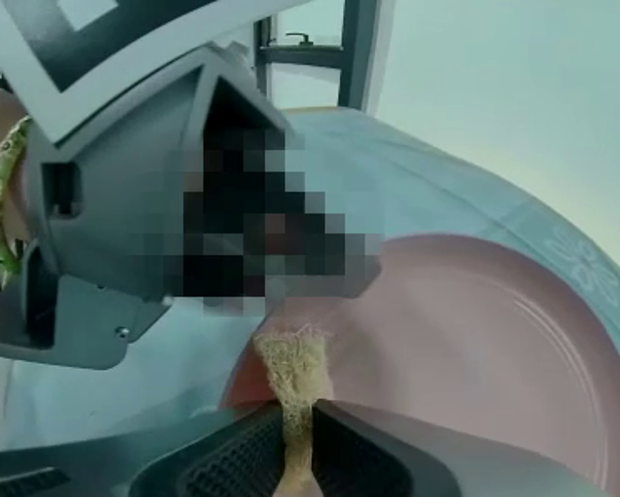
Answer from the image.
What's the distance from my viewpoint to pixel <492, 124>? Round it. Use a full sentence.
Along the camera's viewing axis, pixel <492, 124> is 68 centimeters out.

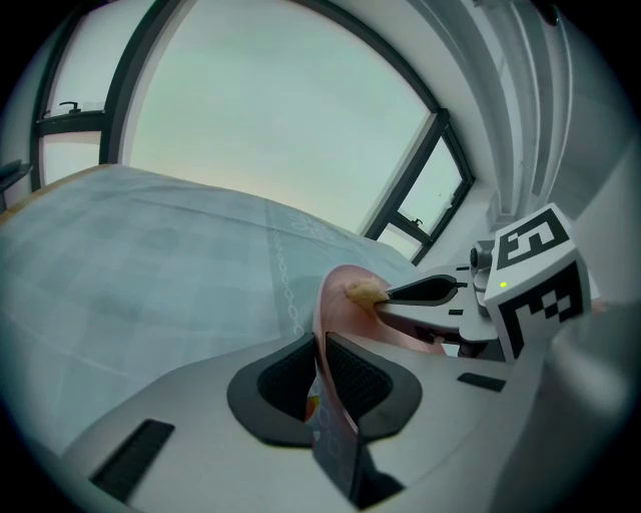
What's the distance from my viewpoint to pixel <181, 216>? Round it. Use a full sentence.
Along the camera's viewing axis, pixel <181, 216> is 20 centimeters out.

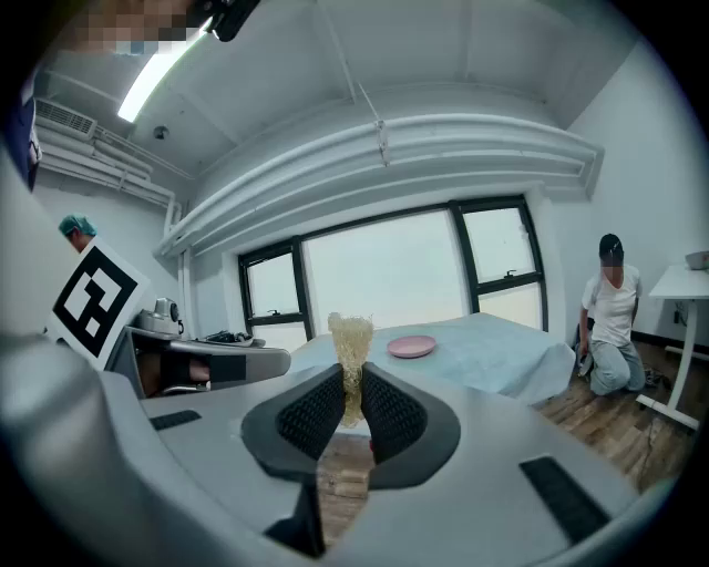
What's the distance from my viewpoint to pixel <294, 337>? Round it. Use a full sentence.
Along the camera's viewing axis, pixel <294, 337> is 180 centimeters out.

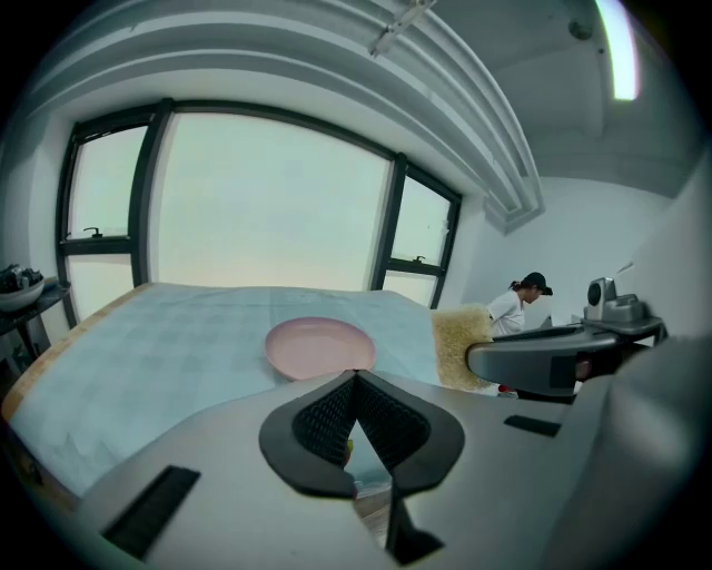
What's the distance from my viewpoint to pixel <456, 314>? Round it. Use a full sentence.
Along the camera's viewing axis, pixel <456, 314> is 12 centimeters out.

